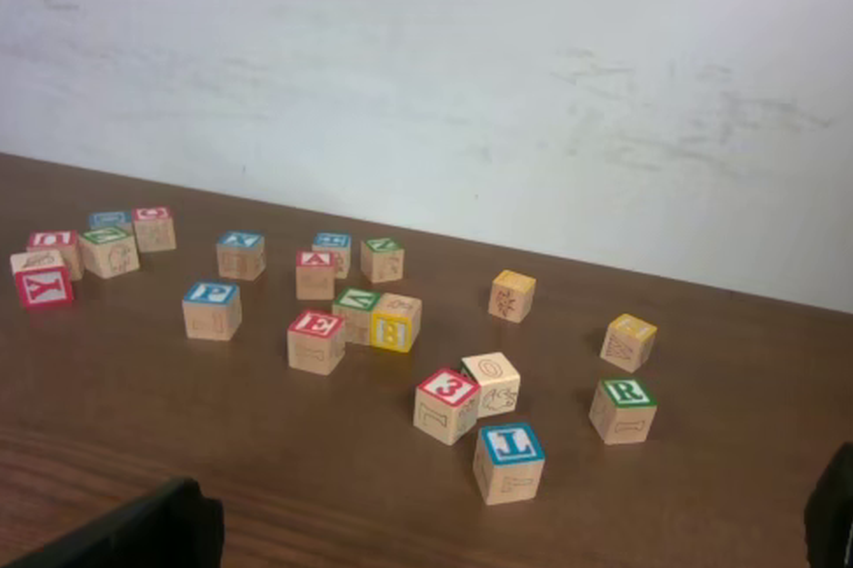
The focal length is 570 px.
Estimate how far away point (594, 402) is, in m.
0.387
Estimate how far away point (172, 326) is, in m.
0.418
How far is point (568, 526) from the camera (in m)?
0.310
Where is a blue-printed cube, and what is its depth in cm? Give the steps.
Position in the image: (209, 305)
Edge pixels: (183, 312), (240, 312)
Span in pixels = 240 - 183 = 57 px
Actual span ≈ 3.8 cm
Distance from the camera = focal length · actual span / span in pixels = 570 · 3.8 / 57 = 38.0 cm
